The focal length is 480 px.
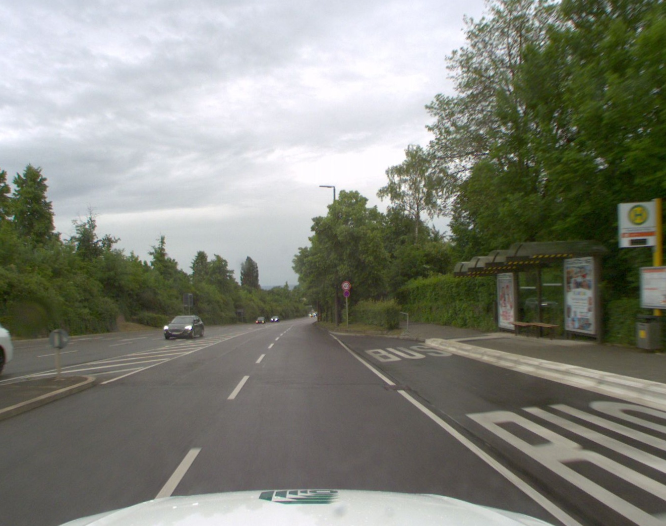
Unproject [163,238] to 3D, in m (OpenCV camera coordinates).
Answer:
(-23.66, -3.23, 64.98)

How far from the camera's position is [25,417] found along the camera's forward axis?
21.1 feet

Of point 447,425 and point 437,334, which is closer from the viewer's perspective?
point 447,425

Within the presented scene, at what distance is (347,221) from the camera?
118 feet

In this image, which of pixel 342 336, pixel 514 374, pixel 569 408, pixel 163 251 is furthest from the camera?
pixel 163 251

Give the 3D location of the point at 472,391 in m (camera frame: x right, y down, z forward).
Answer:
(2.38, 2.23, 8.47)

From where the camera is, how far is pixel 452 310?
25.0 meters

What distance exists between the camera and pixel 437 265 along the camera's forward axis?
40.4m

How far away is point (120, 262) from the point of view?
44.5 meters

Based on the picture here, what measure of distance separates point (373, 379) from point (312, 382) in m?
1.46

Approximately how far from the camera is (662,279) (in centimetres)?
1248

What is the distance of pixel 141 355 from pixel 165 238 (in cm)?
5155

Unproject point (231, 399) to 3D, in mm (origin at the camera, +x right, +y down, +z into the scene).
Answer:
(-1742, 2298, 7862)

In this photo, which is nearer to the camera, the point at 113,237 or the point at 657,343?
the point at 657,343

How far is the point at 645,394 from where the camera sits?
23.4ft

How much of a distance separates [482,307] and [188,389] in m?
14.9

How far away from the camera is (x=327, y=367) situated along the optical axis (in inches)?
504

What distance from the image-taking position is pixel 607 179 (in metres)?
12.2

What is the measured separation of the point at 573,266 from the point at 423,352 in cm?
489

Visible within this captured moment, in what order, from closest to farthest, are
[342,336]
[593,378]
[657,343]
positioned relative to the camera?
[593,378] → [657,343] → [342,336]

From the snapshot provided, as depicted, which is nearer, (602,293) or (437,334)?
(602,293)

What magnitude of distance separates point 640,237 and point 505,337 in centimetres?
669

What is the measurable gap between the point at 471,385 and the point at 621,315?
584 cm
